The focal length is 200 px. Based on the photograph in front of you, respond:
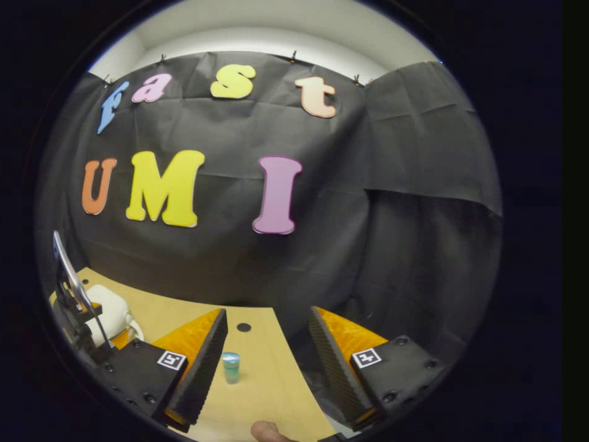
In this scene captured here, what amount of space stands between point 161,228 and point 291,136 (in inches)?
25.50

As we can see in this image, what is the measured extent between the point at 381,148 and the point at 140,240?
1.14 m

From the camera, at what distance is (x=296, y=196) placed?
2.506ft

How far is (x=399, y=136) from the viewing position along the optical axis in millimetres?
744

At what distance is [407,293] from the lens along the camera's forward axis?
73.3 centimetres

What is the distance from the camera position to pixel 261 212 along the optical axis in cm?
72.5

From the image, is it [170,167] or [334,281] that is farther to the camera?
[334,281]

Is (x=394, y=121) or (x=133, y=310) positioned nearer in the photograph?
(x=133, y=310)

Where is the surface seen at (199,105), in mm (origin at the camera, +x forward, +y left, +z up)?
(639, 358, 555)

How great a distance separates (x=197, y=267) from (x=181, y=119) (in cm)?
69.4

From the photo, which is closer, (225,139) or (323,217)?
(225,139)

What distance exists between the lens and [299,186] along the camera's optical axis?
766mm

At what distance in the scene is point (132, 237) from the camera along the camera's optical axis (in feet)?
1.99

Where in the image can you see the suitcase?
(111, 313)

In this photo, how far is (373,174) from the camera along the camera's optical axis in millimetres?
889

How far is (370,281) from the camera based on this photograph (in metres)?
0.90

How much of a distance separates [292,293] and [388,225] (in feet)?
1.82

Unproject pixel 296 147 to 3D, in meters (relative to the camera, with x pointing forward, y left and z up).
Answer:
(0.749, -0.017, 0.330)
